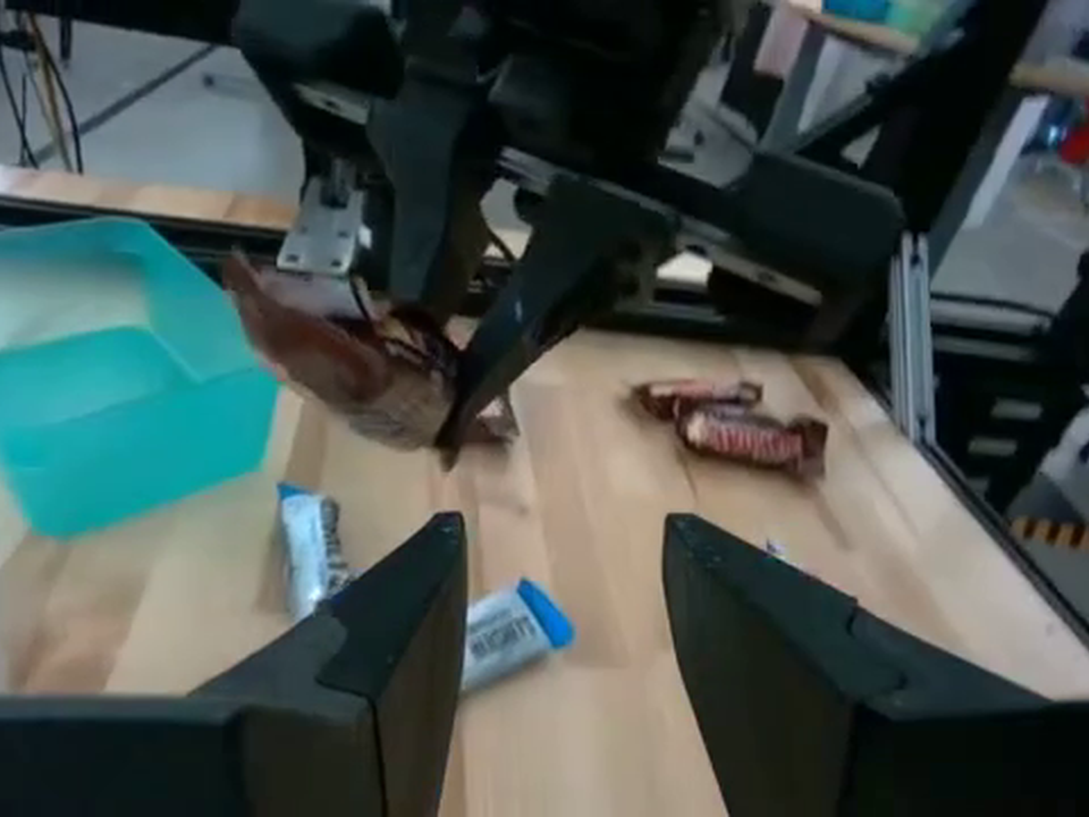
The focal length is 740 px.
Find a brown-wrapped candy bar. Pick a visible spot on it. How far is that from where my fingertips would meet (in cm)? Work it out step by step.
Where the fingertips would meet: pixel (569, 543), depth ~ 11.0 cm
Brown-wrapped candy bar: pixel (729, 432), depth ~ 44.0 cm
Forward = object depth - fingertip depth = 44.0 - 11.0 = 33.0 cm
Right of the fingertips ~ 12.7 cm
Down from the fingertips ~ -0.9 cm
Straight-line distance = sqrt(forward**2 + right**2 + down**2) = sqrt(33.0**2 + 12.7**2 + (-0.9)**2) = 35.4 cm
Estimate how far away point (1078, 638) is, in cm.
37.3
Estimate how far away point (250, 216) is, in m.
0.604
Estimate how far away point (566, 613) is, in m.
0.330
